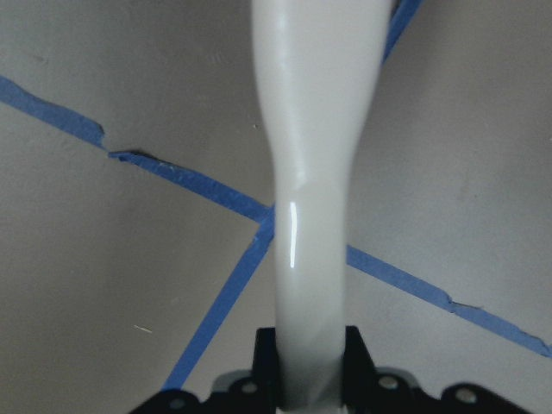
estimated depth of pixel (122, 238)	19.0cm
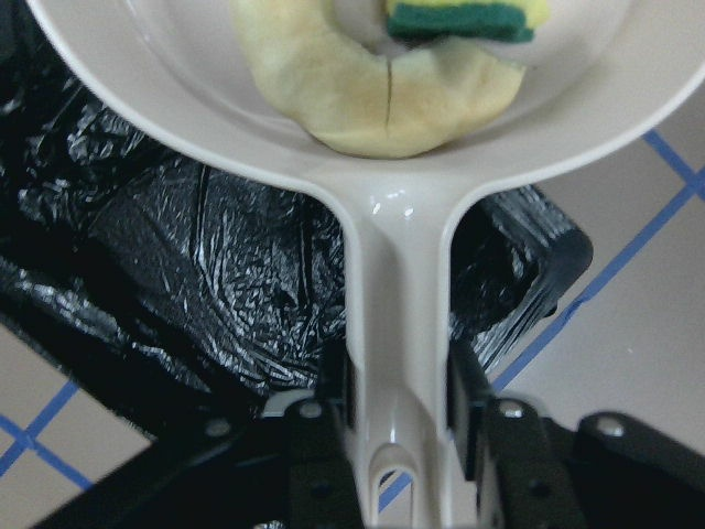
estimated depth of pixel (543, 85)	18.2cm
